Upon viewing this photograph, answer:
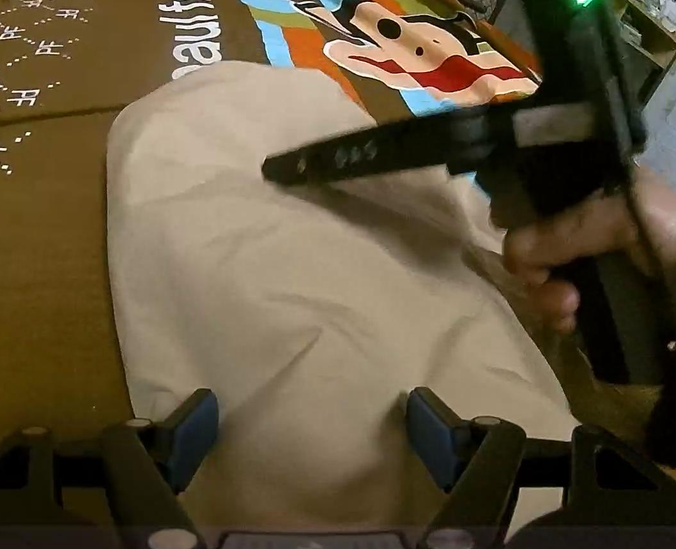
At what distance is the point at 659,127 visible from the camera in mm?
1641

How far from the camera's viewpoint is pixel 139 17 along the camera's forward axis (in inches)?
18.22

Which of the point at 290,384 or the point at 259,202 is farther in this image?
the point at 259,202

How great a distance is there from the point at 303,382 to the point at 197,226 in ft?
0.258

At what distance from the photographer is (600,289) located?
18.0cm

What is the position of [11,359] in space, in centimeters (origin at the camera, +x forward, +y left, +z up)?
(18.0, 15.1, -3.8)

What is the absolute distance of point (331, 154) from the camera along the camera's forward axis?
0.179 metres

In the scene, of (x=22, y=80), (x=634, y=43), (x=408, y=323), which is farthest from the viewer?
(x=634, y=43)

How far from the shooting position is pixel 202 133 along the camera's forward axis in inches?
8.64

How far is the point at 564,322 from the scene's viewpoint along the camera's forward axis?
0.640 ft

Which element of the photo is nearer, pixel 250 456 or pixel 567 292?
pixel 250 456

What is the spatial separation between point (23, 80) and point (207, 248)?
31.3 cm

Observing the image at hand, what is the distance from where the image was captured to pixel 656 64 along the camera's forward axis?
149.7 cm

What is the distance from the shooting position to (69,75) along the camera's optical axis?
0.348 meters

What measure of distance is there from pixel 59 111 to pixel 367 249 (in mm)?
285

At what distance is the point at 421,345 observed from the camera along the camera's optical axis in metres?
0.166

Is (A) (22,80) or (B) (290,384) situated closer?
(B) (290,384)

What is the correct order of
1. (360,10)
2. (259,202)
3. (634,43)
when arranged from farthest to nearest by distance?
(634,43), (360,10), (259,202)

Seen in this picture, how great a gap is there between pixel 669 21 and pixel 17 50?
210.7 cm

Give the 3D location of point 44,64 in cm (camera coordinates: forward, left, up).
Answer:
(34.6, 26.8, 19.8)

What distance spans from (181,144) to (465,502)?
0.657 feet

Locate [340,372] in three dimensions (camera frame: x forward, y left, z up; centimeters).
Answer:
(14.9, -0.1, -3.1)

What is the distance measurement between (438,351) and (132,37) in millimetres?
460
